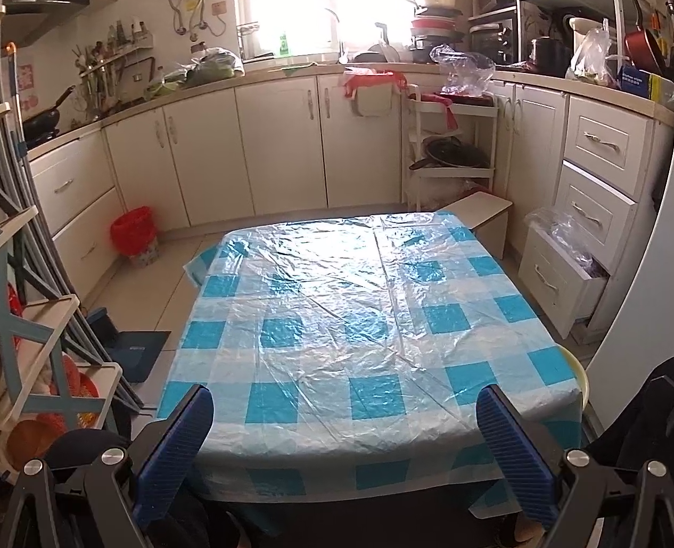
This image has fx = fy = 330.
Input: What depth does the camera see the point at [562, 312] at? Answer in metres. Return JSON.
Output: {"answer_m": 0.781}
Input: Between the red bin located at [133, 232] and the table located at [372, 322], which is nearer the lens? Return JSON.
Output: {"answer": "table"}
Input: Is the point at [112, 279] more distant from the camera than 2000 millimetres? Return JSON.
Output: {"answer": false}
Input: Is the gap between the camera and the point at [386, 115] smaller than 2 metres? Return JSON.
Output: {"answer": true}
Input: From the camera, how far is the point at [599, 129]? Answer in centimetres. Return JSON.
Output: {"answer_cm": 60.7}
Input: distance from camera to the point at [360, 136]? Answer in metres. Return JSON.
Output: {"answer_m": 1.407}
